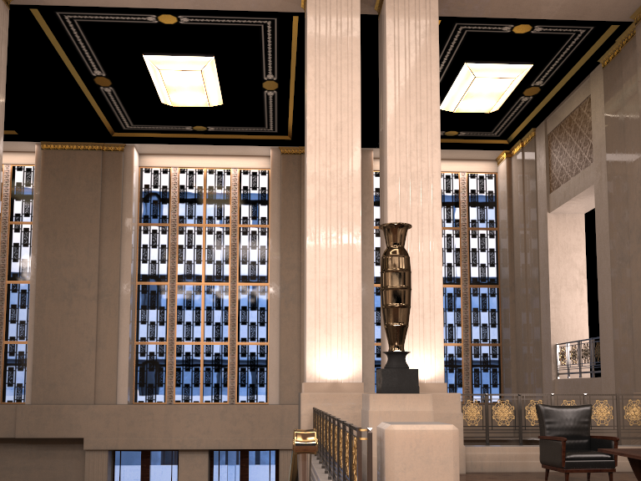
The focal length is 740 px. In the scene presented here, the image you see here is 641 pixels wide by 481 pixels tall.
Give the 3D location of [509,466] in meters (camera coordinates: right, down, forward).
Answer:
(2.31, 2.75, 8.77)

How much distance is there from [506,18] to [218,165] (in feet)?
26.1

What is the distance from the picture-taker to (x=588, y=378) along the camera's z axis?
12452mm

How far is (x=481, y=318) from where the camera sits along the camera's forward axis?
1673 centimetres

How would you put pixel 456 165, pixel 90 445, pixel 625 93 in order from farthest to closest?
1. pixel 456 165
2. pixel 90 445
3. pixel 625 93

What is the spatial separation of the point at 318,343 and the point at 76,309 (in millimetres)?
8326

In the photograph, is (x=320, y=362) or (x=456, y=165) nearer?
(x=320, y=362)

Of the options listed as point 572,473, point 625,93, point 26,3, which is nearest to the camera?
point 572,473

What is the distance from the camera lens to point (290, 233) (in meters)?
16.2

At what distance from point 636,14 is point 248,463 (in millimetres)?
10887

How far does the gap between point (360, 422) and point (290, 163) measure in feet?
29.1

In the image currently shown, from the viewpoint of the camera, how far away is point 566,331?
14142mm

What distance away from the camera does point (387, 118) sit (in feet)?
31.9

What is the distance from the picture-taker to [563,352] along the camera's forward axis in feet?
46.1

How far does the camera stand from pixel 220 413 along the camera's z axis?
14991 millimetres

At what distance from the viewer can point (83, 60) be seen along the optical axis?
12726 mm

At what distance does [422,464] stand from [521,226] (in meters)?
12.9

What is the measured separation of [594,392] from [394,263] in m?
6.16

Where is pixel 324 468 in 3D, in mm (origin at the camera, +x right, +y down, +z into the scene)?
(35, 2144, 6741)

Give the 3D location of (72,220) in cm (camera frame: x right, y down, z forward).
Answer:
(-536, -41, 1596)

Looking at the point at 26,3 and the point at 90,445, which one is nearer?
the point at 26,3

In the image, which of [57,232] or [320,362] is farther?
[57,232]

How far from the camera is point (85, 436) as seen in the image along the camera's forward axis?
14736 mm
